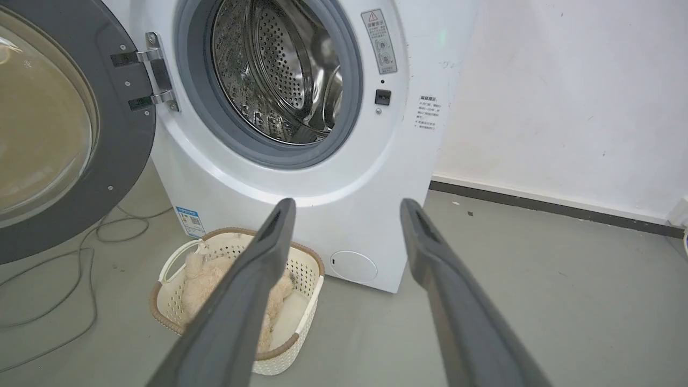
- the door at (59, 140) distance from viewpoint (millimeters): 368
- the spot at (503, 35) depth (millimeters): 692
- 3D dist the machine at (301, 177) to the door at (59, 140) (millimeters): 371
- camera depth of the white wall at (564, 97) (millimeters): 726
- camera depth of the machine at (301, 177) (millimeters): 528
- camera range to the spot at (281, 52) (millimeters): 773
